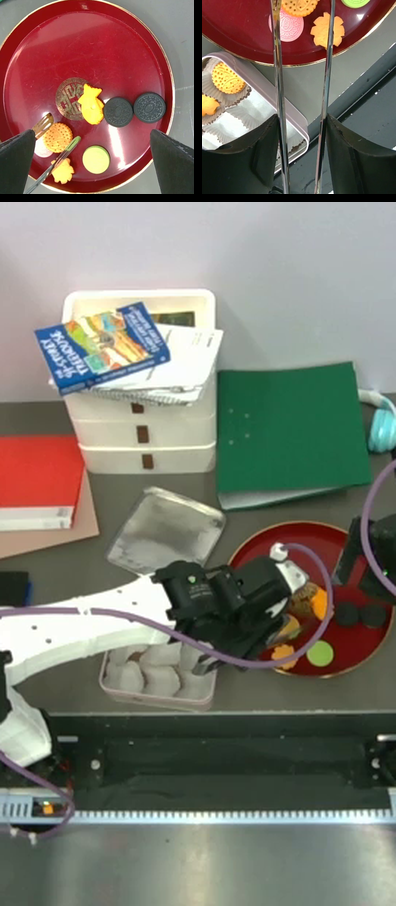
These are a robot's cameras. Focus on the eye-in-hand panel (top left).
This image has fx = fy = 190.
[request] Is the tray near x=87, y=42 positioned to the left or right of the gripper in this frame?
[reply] It's left for the tray near x=87, y=42.
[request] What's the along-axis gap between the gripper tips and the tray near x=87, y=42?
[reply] About 196 mm along the axis.
